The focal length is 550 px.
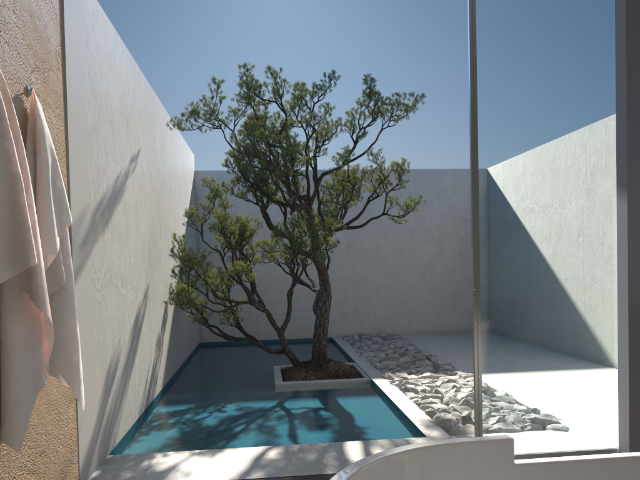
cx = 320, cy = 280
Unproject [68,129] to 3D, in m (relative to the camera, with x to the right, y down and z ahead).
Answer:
(-1.37, -0.82, 3.02)

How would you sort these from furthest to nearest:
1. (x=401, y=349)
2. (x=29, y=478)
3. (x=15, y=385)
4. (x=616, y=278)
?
(x=401, y=349) > (x=616, y=278) > (x=29, y=478) > (x=15, y=385)

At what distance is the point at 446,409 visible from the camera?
14.7ft

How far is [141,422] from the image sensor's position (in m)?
4.56

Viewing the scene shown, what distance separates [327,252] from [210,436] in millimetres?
2847

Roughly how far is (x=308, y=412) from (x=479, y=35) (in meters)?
3.15

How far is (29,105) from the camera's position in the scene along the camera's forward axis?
2.53m

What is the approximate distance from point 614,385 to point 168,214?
4732mm

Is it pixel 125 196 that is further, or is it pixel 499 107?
pixel 125 196

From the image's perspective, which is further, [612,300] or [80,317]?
[612,300]

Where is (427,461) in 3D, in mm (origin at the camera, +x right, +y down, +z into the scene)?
(294, 496, 1510)

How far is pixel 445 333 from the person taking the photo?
9.27 m

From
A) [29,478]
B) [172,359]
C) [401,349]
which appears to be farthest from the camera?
[401,349]

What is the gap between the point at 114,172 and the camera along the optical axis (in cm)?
396

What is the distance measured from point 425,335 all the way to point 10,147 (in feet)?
25.2

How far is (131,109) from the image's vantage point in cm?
456

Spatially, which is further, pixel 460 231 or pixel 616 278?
pixel 460 231

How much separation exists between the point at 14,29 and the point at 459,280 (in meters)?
7.91

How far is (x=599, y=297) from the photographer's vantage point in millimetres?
3355

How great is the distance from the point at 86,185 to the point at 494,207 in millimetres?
2432

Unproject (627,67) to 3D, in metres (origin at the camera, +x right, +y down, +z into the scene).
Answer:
(1.79, -1.24, 3.21)

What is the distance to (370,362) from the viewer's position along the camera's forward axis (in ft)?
22.2

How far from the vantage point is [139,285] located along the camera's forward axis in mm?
4683
